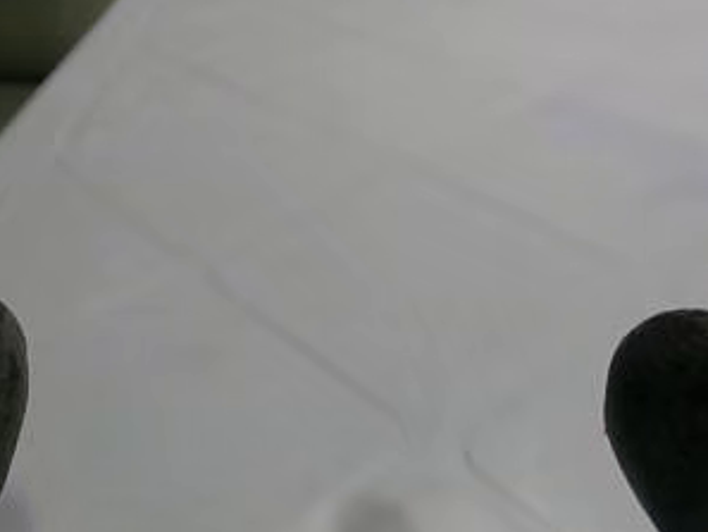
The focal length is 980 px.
Q1. Out of the spot at column 413, row 254 and the spot at column 513, row 397, which one is the farther away?
A1. spot at column 413, row 254

Q2. Between the spot at column 516, row 514 and the spot at column 187, row 232, which is further from where the shot was taken?
A2. spot at column 187, row 232

Q3. Give me the depth of the spot at column 320, row 285. Report lengths in mm. Digits only.
A3. 303

Q4. Tell me the distance from the camera to the spot at column 616, row 425. Report lengths in mm. Digits only.
A4. 105

Q5. For this image, determine the depth of the spot at column 53, row 490. Report lengths in mm. Digits only.
A5. 213

